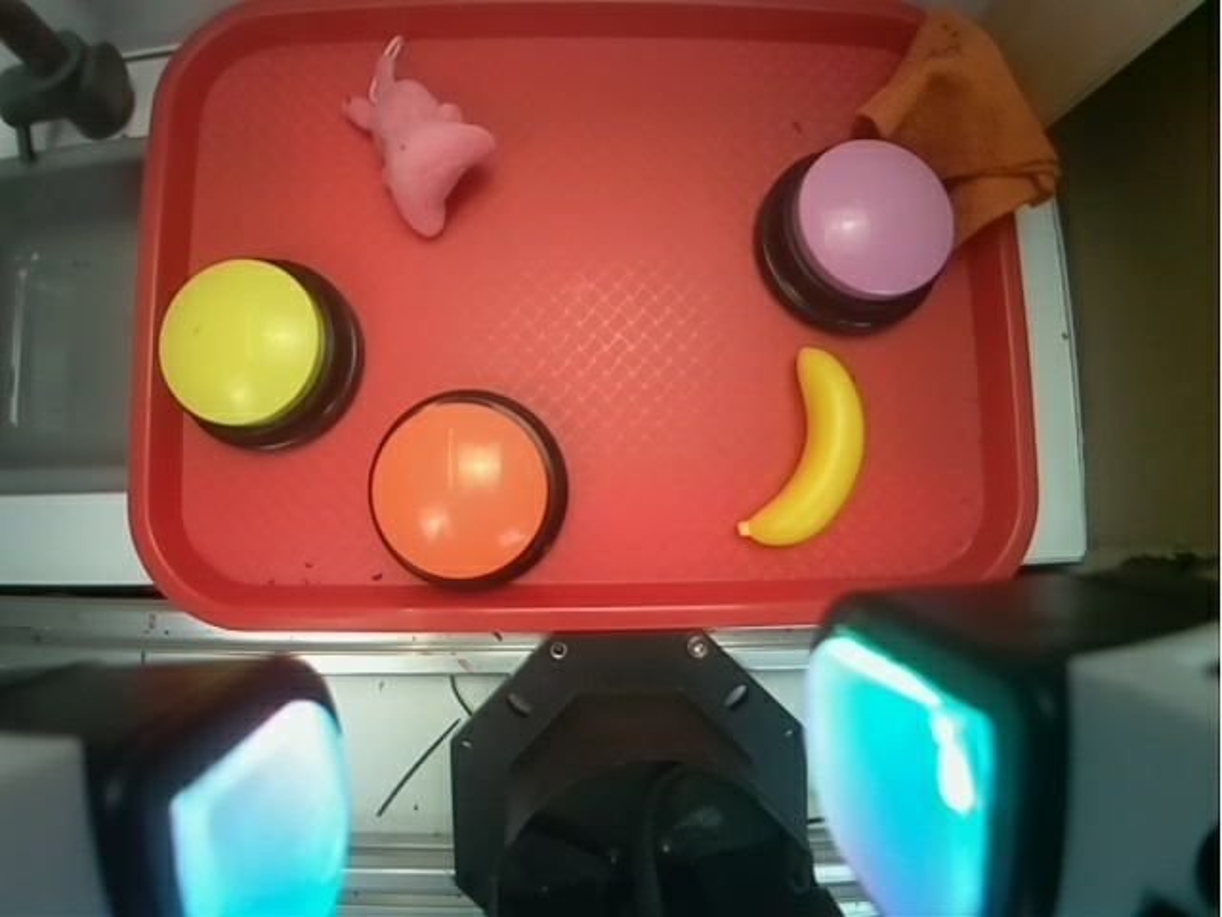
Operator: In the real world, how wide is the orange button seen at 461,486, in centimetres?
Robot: Approx. 8.2 cm
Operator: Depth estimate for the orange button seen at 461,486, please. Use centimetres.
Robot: Approx. 25.6 cm
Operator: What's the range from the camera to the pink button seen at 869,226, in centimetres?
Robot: Approx. 26.1 cm
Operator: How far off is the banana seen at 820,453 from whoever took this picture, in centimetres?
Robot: Approx. 27.2 cm
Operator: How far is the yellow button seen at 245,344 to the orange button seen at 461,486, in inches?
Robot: Approx. 4.3 in
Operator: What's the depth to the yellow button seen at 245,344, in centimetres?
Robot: Approx. 26.0 cm
